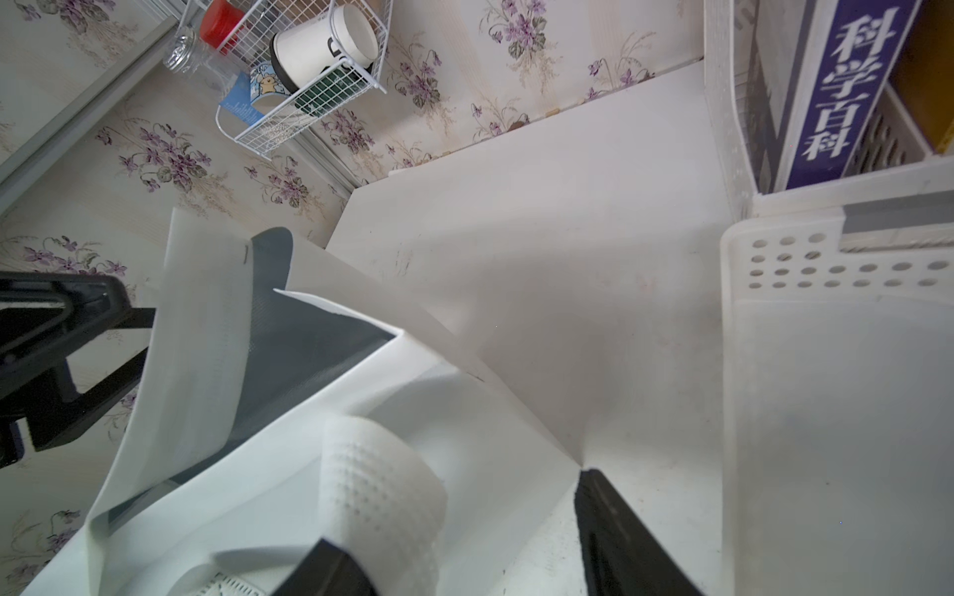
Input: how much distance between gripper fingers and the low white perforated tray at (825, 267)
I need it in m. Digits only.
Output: 0.299
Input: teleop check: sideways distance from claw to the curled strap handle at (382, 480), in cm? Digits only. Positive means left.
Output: 2.3
